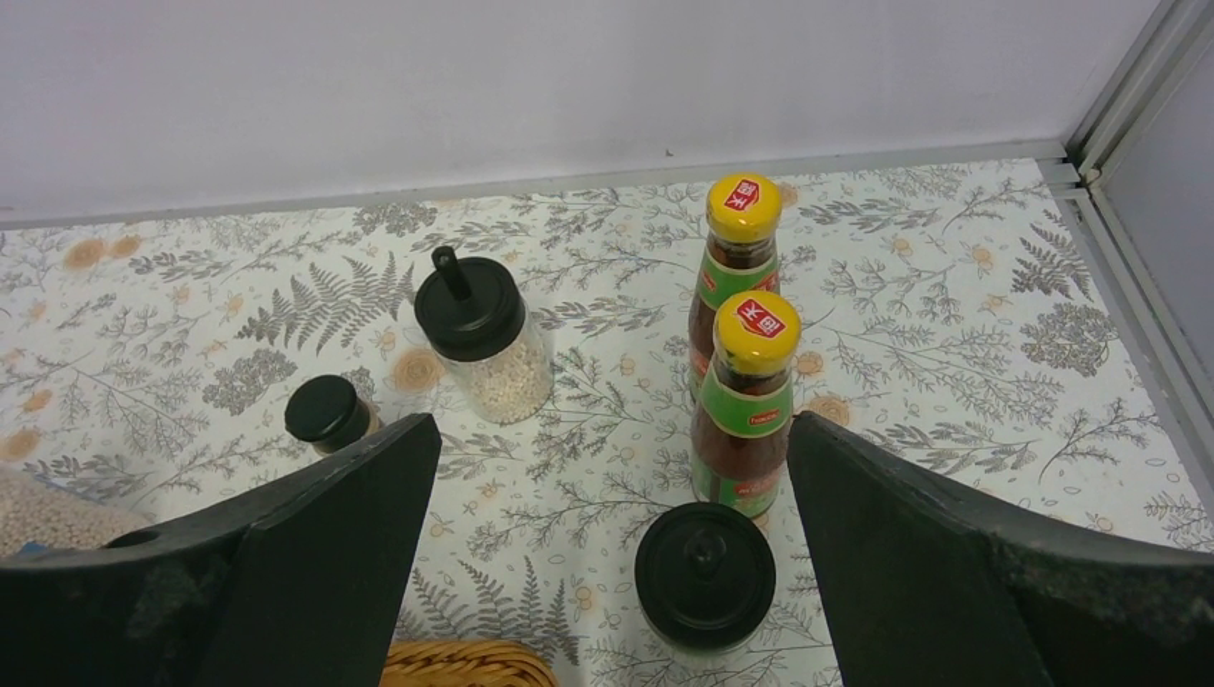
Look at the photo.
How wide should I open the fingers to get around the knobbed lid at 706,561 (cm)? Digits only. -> 6.0
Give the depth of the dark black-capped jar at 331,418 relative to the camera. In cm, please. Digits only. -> 33.7
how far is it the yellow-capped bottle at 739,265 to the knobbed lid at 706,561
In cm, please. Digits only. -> 13.3
